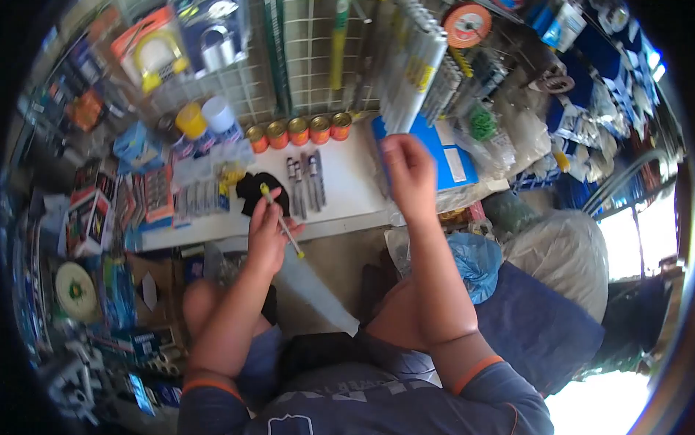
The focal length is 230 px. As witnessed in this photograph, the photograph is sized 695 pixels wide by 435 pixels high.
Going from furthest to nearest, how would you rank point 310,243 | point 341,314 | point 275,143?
point 310,243, point 341,314, point 275,143

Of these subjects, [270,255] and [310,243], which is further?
[310,243]

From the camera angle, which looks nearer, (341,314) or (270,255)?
(270,255)

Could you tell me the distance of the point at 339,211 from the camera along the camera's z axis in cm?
56.4

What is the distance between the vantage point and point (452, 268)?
1.064 ft

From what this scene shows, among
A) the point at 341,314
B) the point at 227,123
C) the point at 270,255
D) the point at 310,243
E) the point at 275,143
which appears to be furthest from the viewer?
the point at 310,243

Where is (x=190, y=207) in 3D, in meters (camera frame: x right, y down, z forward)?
(-0.392, -0.024, 0.468)

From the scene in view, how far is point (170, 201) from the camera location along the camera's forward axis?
1.512 ft

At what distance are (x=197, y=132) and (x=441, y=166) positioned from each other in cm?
61.1

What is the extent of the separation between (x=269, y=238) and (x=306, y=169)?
0.834ft

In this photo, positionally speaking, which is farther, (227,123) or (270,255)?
(227,123)

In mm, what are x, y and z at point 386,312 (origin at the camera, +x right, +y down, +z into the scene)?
(83, 204, 452)

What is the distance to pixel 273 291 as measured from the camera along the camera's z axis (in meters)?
0.810

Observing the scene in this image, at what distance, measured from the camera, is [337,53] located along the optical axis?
1.157ft

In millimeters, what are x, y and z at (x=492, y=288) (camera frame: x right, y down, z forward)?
(486, 241, 622)

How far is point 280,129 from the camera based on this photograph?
544 millimetres

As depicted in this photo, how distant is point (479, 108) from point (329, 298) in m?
0.824

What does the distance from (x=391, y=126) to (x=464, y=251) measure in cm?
46.1

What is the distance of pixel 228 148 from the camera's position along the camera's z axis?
47.7 cm

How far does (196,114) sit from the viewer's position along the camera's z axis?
0.369 meters

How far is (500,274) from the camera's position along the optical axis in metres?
0.673

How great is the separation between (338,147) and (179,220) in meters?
0.492

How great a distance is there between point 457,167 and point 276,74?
0.509m
